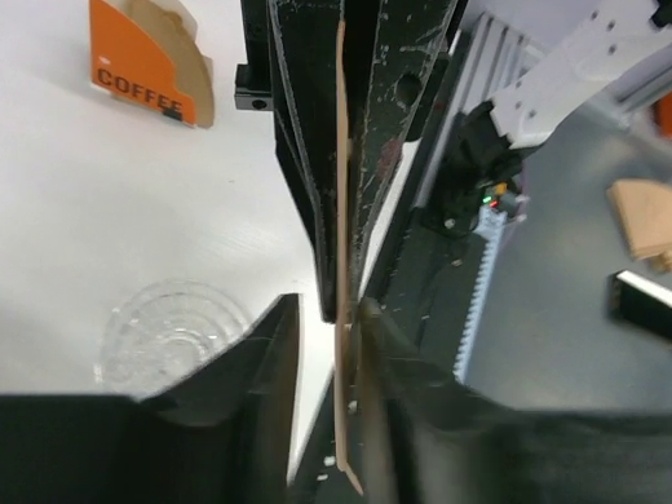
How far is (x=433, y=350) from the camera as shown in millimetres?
622

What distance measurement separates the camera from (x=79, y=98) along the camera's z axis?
571 mm

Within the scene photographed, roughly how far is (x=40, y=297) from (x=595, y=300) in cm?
70.8

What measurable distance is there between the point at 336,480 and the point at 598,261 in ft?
1.632

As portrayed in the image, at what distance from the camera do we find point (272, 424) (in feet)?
0.327

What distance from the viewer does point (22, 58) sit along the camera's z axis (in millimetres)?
563

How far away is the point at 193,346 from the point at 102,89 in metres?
0.322

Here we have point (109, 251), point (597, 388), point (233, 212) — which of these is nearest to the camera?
point (109, 251)

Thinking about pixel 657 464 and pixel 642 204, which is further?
pixel 642 204

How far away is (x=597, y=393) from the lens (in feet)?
2.243

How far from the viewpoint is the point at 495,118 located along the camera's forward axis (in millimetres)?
574

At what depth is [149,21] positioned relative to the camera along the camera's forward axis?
505 millimetres

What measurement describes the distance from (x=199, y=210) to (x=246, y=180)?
0.227ft

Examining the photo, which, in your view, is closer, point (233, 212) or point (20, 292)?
point (20, 292)

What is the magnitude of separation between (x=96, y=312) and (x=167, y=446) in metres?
0.525

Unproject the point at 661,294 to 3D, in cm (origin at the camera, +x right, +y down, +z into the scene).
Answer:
(48.5, 6.3, 76.2)

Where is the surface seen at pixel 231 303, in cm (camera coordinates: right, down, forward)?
(-11.6, 5.7, 56.1)

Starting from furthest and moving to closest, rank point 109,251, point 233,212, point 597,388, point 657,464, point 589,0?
1. point 589,0
2. point 597,388
3. point 233,212
4. point 109,251
5. point 657,464

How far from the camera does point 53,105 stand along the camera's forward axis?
55.9 cm

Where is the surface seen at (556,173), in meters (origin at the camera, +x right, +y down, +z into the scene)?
(0.339, -0.121, 0.782)

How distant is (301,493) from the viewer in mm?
531

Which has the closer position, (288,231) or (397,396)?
(397,396)

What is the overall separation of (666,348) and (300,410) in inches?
21.86
